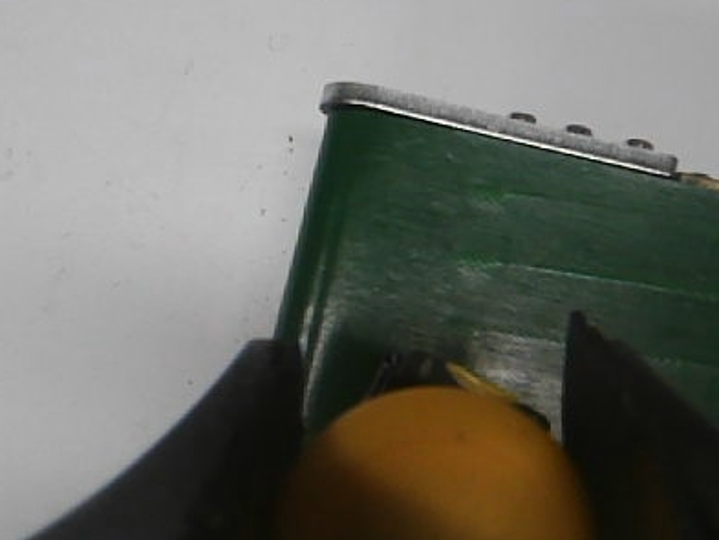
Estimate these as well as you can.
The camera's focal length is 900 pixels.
(1) Does the camera see point (463, 486) from a shorter distance than point (324, 249)? Answer yes or no.
Solution: Yes.
(2) point (207, 167) further than 190 mm from cam
Answer yes or no.
Solution: Yes.
(3) Of point (659, 19) and point (714, 299), which one is farther from the camera?
Solution: point (659, 19)
(4) camera-to-point (114, 237) minus camera-to-point (504, 473)? (in millimeters)
Solution: 166
(5) How far apart are point (324, 249) and point (659, 19) in real space, point to point? (in millimeters)
Solution: 148
